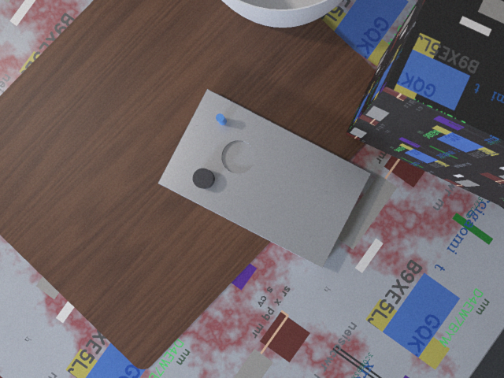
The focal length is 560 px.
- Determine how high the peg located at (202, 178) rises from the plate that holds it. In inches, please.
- about 0.6 in
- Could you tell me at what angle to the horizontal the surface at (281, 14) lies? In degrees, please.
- about 89 deg
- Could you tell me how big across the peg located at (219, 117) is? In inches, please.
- about 0.3 in
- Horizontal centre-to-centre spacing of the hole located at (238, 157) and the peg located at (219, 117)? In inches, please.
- about 1.5 in
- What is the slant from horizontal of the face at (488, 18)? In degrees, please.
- about 0 deg
